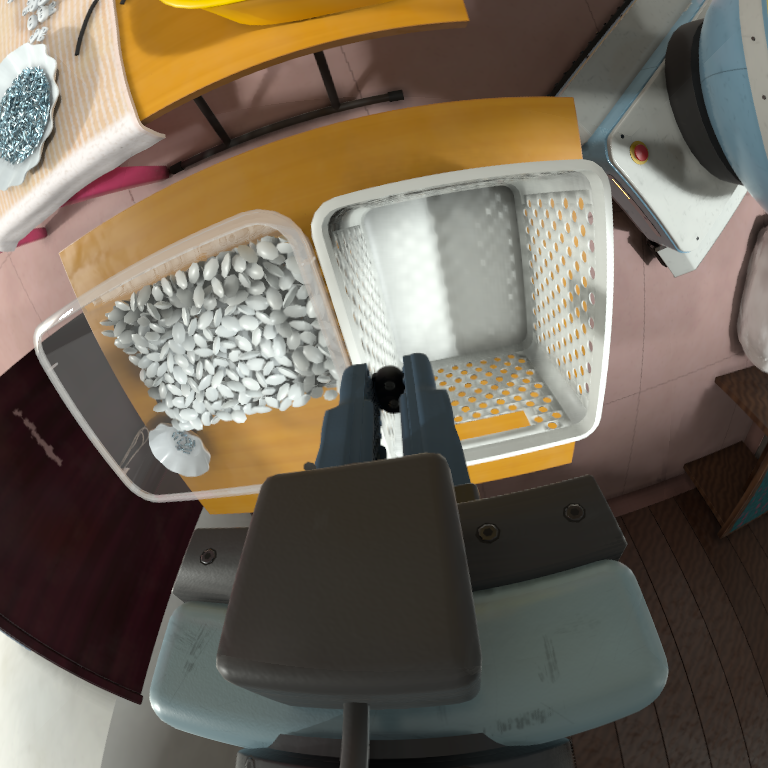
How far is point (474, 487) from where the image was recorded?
0.084m

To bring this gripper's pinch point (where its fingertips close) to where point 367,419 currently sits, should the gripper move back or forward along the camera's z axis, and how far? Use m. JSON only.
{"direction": "back", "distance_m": 0.039}

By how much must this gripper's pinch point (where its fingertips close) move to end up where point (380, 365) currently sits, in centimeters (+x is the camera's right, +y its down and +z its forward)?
(-0.6, -1.4, 10.9)

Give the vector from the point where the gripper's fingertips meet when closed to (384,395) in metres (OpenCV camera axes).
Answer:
(-0.003, 0.004, -0.005)

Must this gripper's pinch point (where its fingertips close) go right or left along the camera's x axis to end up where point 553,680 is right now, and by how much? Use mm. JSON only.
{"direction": "right", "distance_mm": 22}

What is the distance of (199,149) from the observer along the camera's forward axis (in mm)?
646

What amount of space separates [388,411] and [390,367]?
0.79 inches

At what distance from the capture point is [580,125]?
510 millimetres

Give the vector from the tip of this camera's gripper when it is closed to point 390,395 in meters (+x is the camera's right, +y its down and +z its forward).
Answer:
(0.000, 0.004, -0.005)

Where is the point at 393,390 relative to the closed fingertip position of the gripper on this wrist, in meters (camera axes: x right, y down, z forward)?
(0.001, 0.002, -0.007)

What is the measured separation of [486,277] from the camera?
1.026 ft

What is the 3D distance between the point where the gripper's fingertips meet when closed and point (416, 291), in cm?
18.5

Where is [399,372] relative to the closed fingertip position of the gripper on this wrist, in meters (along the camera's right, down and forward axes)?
(0.003, -0.006, -0.009)

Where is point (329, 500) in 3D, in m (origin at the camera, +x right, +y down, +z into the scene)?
(-0.008, 0.017, 0.051)

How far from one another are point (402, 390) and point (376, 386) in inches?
0.43

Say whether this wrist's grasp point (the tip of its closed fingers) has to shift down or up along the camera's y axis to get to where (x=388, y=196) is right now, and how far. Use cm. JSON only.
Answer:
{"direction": "up", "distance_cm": 9.8}

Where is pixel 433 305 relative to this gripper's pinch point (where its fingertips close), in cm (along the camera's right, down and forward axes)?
(4.2, -7.3, 17.0)

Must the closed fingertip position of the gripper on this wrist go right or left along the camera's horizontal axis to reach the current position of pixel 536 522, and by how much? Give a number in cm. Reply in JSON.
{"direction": "right", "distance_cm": 2.6}

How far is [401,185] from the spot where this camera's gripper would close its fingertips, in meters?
0.097

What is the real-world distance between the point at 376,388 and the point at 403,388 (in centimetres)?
1.1
